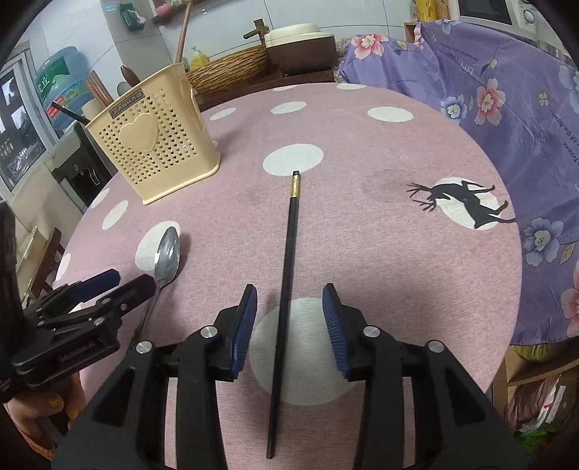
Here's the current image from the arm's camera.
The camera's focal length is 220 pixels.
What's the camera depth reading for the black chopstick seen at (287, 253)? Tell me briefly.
Maybe 0.167 m.
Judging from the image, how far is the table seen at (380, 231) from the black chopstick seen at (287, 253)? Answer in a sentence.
I'd say 0.072 m.
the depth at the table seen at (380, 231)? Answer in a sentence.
The depth is 0.159 m.
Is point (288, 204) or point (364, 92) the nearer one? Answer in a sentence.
Point (288, 204) is closest.
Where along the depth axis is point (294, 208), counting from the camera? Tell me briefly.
0.195 m or so.
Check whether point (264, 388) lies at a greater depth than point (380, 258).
no
